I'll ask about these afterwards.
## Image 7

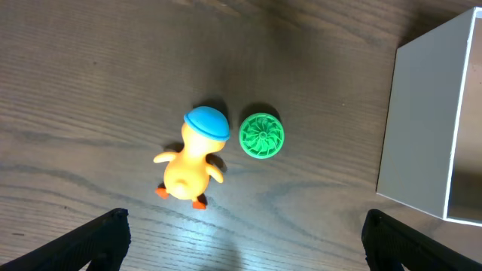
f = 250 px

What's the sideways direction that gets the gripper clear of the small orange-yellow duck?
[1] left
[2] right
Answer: [2]
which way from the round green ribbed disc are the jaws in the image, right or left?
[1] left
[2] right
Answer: [1]
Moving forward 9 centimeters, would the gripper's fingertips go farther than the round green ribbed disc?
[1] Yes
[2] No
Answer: [2]
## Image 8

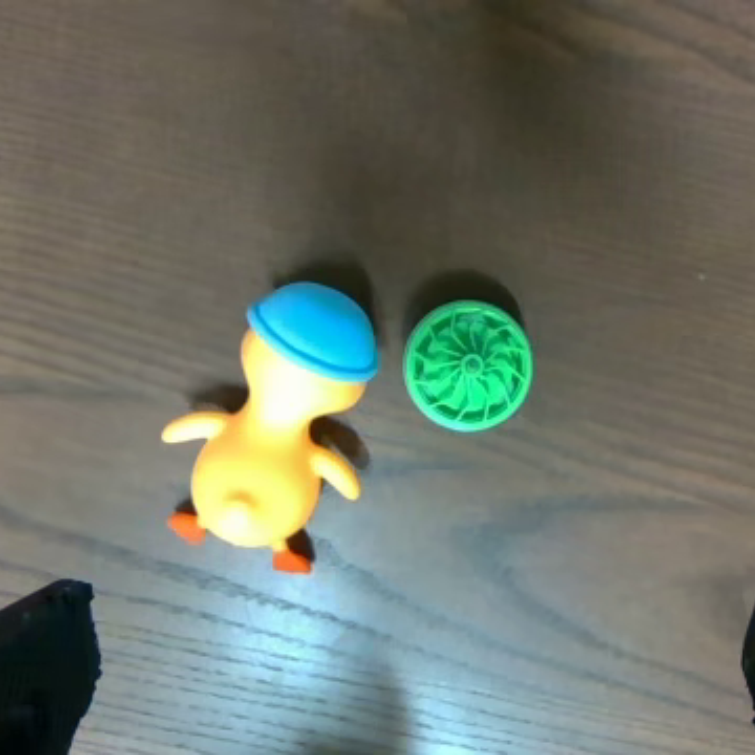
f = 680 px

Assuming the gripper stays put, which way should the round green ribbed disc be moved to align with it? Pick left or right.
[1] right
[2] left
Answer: [2]
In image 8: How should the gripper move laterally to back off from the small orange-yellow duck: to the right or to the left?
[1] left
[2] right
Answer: [2]
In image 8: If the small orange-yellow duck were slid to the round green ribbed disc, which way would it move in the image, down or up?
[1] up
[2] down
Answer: [1]
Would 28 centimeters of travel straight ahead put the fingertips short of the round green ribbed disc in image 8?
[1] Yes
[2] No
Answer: [2]
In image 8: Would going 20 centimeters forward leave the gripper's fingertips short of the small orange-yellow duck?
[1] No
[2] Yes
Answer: [1]
